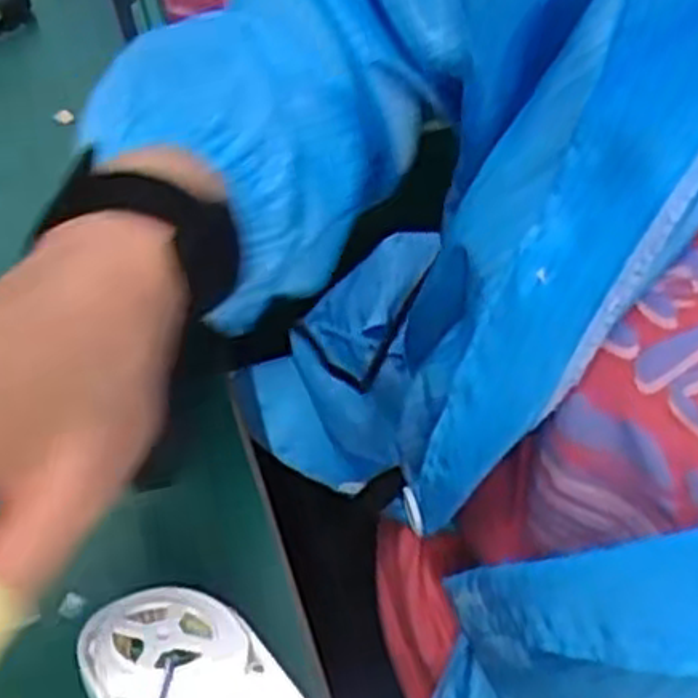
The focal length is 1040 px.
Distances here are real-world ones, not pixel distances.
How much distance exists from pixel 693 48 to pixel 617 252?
52 millimetres

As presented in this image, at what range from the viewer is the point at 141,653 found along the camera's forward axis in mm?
294

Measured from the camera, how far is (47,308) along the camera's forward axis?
0.863 feet

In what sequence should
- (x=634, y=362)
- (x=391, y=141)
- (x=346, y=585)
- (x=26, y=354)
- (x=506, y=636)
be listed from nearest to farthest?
(x=26, y=354), (x=634, y=362), (x=506, y=636), (x=391, y=141), (x=346, y=585)

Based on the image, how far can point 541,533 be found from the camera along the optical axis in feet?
1.127

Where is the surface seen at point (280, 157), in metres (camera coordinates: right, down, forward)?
(-0.022, -0.062, 0.334)

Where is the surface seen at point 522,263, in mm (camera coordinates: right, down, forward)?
(49, -25, 299)

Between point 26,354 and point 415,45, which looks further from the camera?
point 415,45

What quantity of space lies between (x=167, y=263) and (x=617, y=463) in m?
0.138

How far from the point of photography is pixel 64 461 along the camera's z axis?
248mm

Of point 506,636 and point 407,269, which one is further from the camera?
point 407,269

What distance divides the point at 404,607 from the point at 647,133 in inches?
11.81

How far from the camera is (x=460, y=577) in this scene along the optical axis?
0.378m

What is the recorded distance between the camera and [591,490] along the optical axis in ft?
1.012

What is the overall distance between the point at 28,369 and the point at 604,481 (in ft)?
0.536

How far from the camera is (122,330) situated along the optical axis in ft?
0.893

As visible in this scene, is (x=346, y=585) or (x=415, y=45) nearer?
(x=415, y=45)

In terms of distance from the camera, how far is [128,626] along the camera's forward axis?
12.00 inches

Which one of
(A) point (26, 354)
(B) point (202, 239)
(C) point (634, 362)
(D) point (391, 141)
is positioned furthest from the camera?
(D) point (391, 141)

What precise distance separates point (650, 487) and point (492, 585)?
80mm

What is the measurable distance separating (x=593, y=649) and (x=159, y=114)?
0.670ft

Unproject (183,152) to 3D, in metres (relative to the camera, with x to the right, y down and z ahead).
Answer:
(-0.052, -0.061, 0.317)

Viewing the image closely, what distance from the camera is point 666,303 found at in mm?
268
